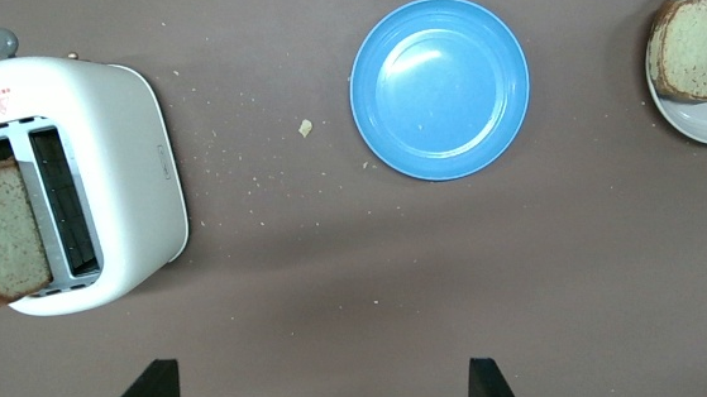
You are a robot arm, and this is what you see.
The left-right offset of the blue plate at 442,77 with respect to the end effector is 105 mm to the right.
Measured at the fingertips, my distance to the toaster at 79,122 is 342 mm.
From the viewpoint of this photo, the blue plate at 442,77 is 552 mm away.
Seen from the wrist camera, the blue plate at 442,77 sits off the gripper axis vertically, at 147 mm up.
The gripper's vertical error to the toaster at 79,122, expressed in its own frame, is 92 mm up.
